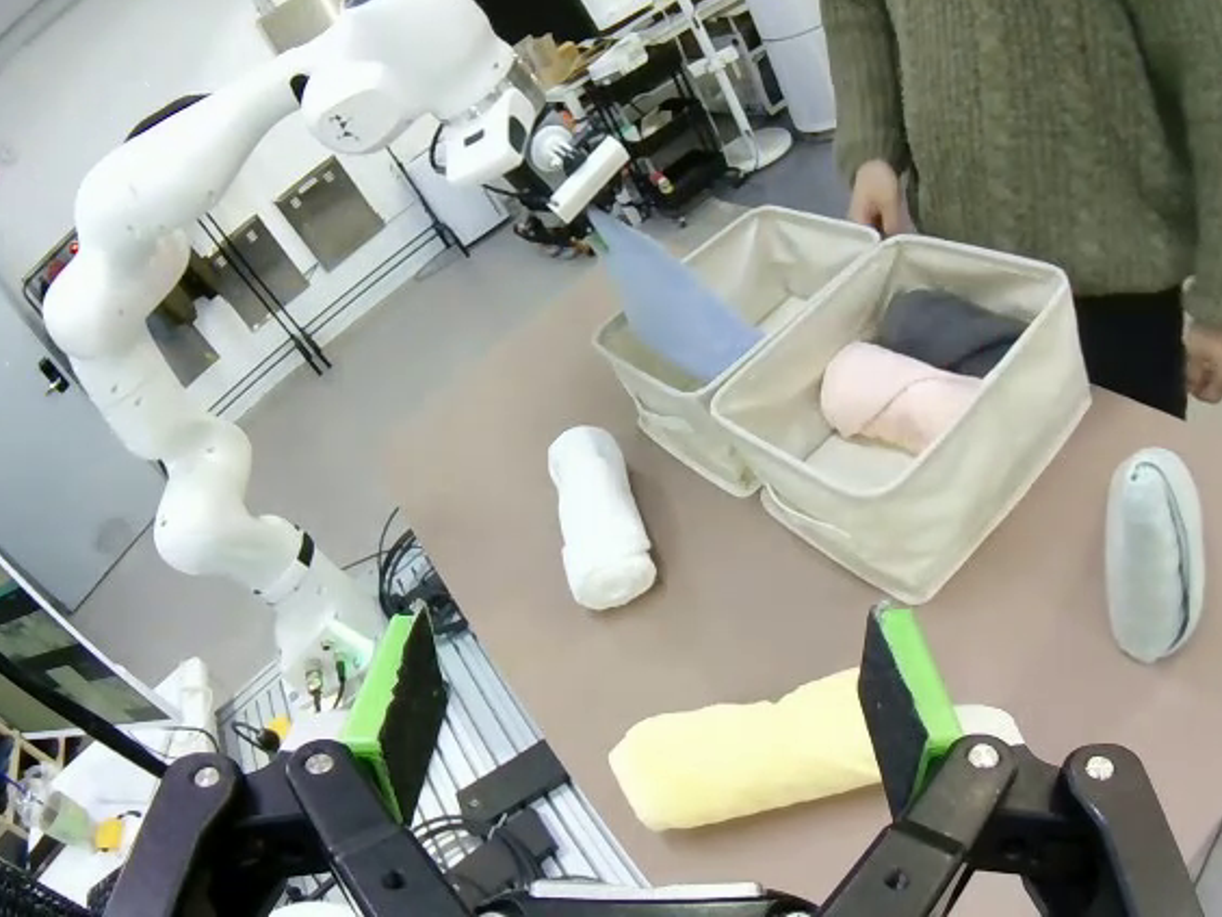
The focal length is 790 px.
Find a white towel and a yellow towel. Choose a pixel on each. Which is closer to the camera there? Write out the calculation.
White towel: at (612, 571), depth ≈ 71.7 cm
Yellow towel: at (722, 764), depth ≈ 51.2 cm
Compare the depths: 51.2 < 71.7
Closer: yellow towel
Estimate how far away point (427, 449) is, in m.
1.153
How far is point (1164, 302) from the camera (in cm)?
68.6
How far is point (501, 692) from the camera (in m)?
0.935
